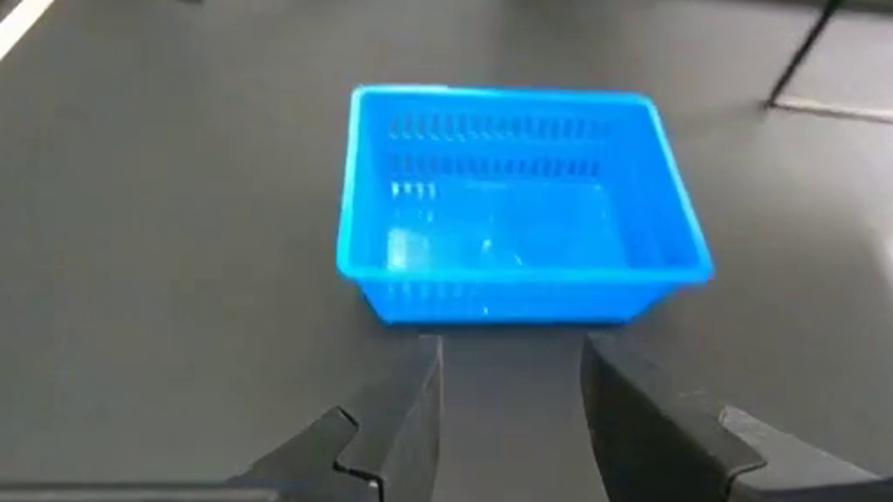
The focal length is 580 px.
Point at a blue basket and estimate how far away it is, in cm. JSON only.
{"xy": [520, 222], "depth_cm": 31.1}
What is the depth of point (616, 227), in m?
0.311
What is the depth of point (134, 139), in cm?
32.2
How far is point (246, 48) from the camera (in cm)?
37.8
